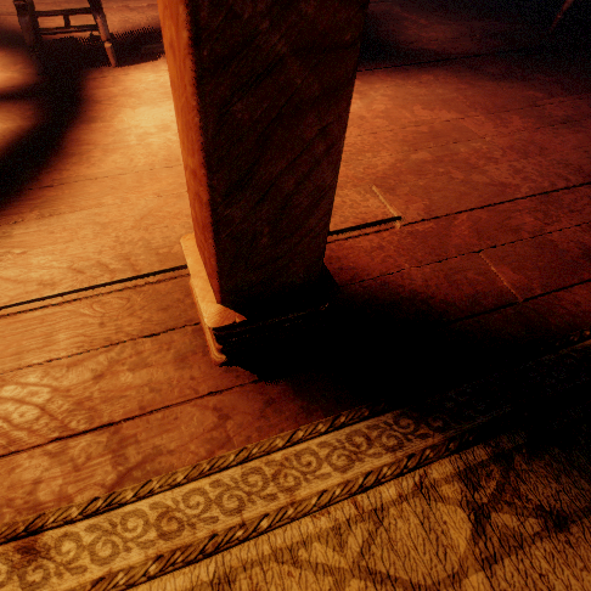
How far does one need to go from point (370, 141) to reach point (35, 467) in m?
1.99

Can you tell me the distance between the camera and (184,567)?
776 mm

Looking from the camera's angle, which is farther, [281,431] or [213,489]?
[281,431]

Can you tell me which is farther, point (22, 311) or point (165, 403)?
point (22, 311)

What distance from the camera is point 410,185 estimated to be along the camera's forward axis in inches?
72.3

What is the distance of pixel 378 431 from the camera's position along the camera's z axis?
1018 millimetres

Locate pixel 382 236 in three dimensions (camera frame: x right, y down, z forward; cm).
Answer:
(34, -23, 158)

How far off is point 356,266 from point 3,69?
9.06ft

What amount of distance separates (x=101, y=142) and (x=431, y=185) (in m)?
1.63

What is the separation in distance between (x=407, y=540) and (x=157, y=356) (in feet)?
2.61

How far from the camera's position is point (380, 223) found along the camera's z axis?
1.62m

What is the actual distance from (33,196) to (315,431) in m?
1.54

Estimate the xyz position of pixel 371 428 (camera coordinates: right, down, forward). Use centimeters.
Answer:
(19, 35, 102)

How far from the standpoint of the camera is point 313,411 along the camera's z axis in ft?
3.49

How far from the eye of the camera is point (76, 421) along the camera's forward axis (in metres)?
0.99

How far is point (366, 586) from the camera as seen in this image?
31.0 inches

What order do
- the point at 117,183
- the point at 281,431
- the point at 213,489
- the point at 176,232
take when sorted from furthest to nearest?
1. the point at 117,183
2. the point at 176,232
3. the point at 281,431
4. the point at 213,489

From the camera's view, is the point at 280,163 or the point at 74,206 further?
the point at 74,206

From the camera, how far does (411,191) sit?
1805mm

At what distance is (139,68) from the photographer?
8.50 ft

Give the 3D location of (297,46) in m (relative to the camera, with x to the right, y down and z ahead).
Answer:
(0.00, -0.39, 0.62)

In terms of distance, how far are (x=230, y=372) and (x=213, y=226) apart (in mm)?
478

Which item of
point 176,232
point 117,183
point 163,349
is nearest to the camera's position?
point 163,349
